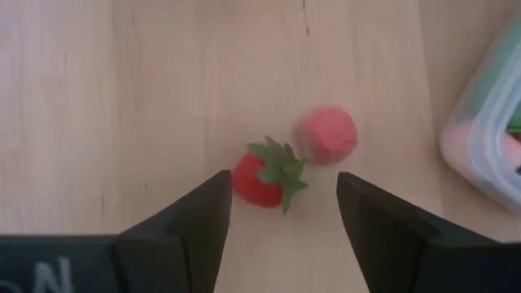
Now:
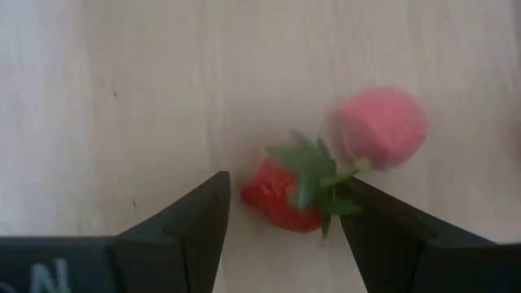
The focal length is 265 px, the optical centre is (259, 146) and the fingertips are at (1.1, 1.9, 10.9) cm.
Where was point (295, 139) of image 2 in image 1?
[268, 142]
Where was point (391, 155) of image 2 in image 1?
[332, 155]
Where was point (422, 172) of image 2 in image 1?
[357, 169]
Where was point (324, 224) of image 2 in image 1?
[285, 201]
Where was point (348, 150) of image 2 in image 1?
[305, 151]
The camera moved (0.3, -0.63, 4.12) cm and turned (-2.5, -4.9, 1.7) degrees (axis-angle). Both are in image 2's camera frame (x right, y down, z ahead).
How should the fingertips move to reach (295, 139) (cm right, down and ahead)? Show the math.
Match in image 1: (268, 142)
Lens distortion: small
With the camera's turn undone = (268, 142) rotated by (2.5, 4.9, -1.7) degrees = (291, 130)
Disparity in y = 130 - 139 = -9 px, too small to triangulate
Depth by eye ≈ 11.4 cm
Right of the camera = (x - centre x) * depth / focal length = (295 - 259) * 11.4 / 265 = 1.5 cm
Down from the camera = (y - centre y) * depth / focal length = (139 - 146) * 11.4 / 265 = -0.3 cm
From the fingertips = (right, down, depth) - fingertips = (1.5, -0.3, 11.4) - (1.1, 1.9, 10.9) = (0.4, -2.2, 0.5) cm
Is that point where the fingertips would close? no
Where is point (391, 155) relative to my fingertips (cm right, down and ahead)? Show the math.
Match in image 1: (332, 155)
Lens distortion: small
With the camera's turn undone = (332, 155) rotated by (2.5, 4.9, -1.7) degrees = (357, 141)
Disparity in x = 357 - 391 = -34 px
Pixels from centre = 357 - 259 = 98 px
Depth = (focal length * move right - pixels from centre * move ahead) / disparity = (265 * 0.3 - 98 * 4.12) / (-34) = (79.5 - 403.76) / (-34) = -324.26 / (-34) = 9.5 cm
Right of the camera = (x - centre x) * depth / focal length = (391 - 259) * 9.5 / 265 = 4.7 cm
Down from the camera = (y - centre y) * depth / focal length = (155 - 146) * 9.5 / 265 = 0.3 cm
From the fingertips = (right, down, depth) - fingertips = (4.7, 0.3, 9.5) - (1.1, 1.9, 10.9) = (3.6, -1.6, -1.4) cm
Is that point where the fingertips would close? no
